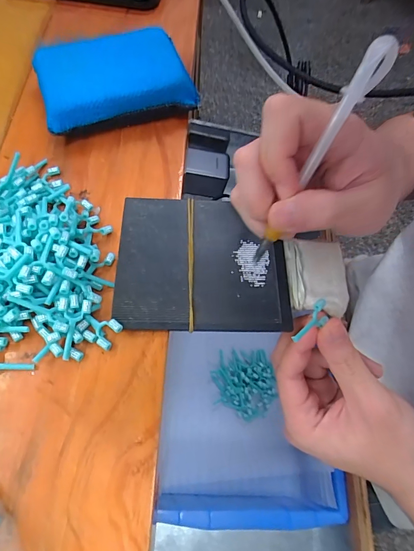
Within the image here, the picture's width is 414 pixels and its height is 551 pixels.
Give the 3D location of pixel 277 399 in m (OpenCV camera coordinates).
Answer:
(0.089, 0.157, 0.437)

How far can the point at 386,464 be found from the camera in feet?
0.683

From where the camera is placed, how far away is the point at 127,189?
245mm

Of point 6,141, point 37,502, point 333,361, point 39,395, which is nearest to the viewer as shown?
point 37,502

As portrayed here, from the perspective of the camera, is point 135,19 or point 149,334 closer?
point 149,334

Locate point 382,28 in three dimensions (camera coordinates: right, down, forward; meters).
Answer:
(0.915, -1.292, 1.801)

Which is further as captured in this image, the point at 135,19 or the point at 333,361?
the point at 135,19

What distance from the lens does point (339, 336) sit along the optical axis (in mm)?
206

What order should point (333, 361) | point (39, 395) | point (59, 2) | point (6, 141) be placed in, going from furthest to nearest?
1. point (59, 2)
2. point (6, 141)
3. point (333, 361)
4. point (39, 395)

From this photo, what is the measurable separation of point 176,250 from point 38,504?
0.153 m

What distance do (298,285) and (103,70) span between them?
20.8 cm

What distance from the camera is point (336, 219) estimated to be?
0.590ft

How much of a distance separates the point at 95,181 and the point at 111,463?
0.182 m

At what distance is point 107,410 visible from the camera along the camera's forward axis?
18.6 cm

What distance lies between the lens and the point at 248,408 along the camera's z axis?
0.427m

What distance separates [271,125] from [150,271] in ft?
0.360

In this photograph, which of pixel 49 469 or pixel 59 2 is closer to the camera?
pixel 49 469

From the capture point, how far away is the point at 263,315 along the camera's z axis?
0.210 metres

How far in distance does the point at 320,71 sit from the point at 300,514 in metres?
1.822

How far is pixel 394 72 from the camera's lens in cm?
162.9

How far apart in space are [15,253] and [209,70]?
1.765 m

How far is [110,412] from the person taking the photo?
186 mm

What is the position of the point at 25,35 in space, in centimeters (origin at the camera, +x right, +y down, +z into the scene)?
(-17.0, -22.5, 32.3)
